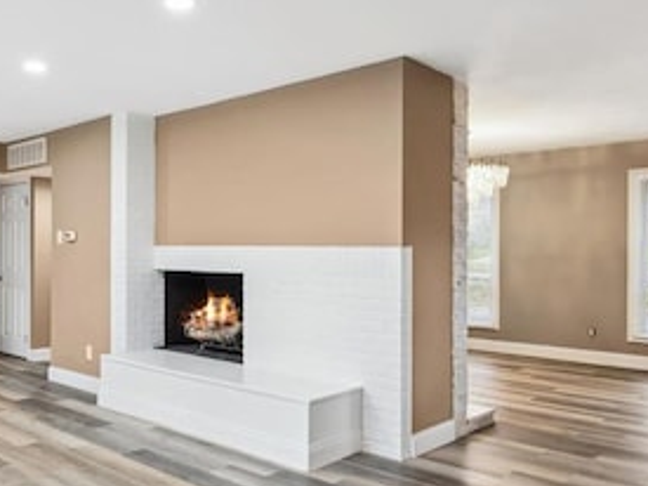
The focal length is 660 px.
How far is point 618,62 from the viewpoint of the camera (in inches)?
174

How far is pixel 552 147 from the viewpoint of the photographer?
312 inches

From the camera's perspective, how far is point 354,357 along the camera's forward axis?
4.30 meters

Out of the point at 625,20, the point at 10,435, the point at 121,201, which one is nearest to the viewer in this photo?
the point at 625,20

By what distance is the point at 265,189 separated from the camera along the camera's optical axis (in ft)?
15.7

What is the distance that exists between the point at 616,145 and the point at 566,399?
3216mm

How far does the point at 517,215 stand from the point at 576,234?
2.33 feet

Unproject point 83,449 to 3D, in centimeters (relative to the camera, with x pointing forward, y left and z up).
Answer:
(406, 156, -133)

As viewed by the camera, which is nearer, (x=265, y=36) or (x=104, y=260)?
(x=265, y=36)

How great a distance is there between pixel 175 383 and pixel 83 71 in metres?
2.24

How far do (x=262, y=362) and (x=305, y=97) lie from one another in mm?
1900

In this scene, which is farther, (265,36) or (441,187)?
(441,187)

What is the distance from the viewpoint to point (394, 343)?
162 inches

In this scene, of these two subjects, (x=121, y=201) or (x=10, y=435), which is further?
(x=121, y=201)

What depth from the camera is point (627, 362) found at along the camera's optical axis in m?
7.52

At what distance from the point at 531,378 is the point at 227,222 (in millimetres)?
3601

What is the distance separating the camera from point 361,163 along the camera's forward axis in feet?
14.0

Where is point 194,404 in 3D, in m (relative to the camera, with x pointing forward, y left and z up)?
(4.47, 0.92, -1.12)

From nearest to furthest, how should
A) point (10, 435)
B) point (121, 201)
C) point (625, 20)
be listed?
1. point (625, 20)
2. point (10, 435)
3. point (121, 201)

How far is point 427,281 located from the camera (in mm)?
4385

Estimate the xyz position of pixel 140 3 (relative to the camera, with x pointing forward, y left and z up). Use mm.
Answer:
(3107, 900, 1153)

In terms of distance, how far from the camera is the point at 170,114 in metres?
5.52

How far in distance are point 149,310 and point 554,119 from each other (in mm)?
4006
